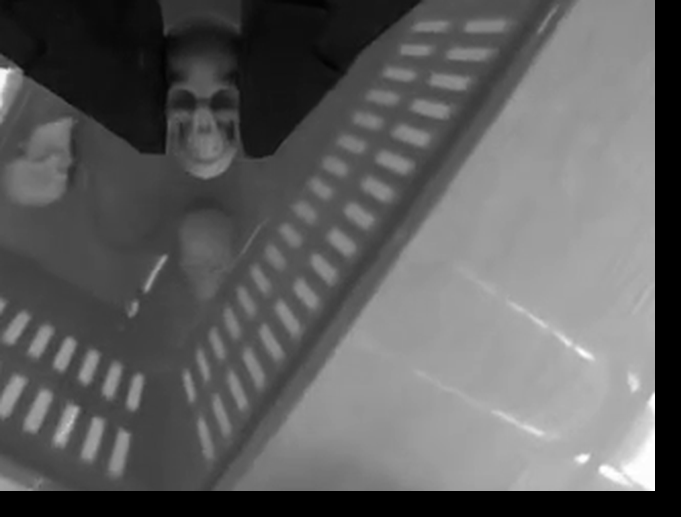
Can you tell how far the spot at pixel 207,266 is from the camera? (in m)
0.171

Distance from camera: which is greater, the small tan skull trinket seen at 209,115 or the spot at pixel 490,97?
spot at pixel 490,97

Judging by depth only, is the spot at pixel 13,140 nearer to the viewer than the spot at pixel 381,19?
no

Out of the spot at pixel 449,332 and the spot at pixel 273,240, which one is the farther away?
spot at pixel 449,332

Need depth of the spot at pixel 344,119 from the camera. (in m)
0.174

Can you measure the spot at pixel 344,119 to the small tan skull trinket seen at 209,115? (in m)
0.077

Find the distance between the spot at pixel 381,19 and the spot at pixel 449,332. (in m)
0.153

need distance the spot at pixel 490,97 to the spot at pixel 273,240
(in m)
0.065

